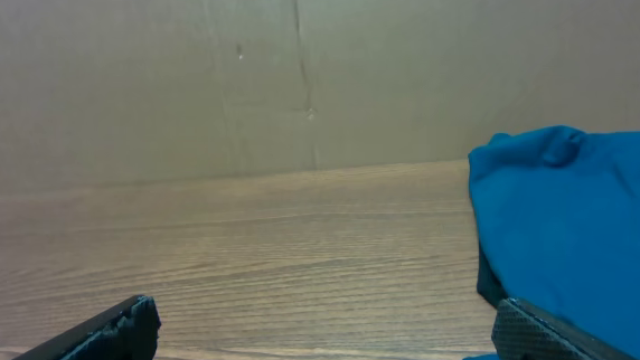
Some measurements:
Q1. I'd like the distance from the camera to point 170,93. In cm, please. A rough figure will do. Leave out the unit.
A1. 63

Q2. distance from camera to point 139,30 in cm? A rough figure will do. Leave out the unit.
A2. 59

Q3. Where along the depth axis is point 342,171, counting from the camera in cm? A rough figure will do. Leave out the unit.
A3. 63

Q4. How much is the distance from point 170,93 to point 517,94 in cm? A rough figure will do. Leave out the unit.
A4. 57

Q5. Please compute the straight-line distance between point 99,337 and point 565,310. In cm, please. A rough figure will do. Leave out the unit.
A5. 34

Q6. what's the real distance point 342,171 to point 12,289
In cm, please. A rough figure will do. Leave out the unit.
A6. 48

